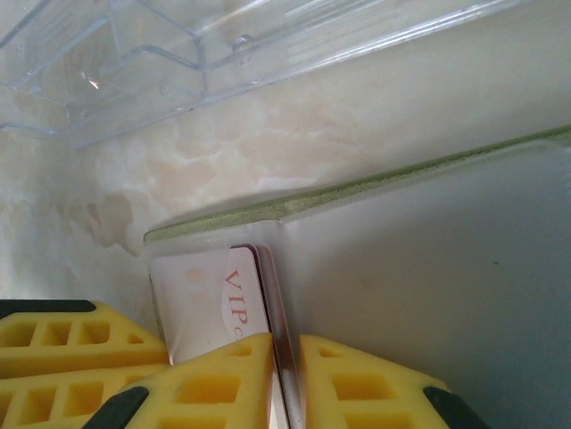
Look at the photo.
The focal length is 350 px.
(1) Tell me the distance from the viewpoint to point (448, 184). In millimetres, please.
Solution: Point (448, 184) sits about 73 mm away.
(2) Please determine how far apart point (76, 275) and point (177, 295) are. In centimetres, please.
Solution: I get 9.3 cm.
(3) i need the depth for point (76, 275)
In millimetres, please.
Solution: Depth: 187 mm.
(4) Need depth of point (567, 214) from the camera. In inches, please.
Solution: Maybe 2.5 in.
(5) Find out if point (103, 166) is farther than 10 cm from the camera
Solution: yep
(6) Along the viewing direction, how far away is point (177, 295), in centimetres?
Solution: Point (177, 295) sits about 12.9 cm away.
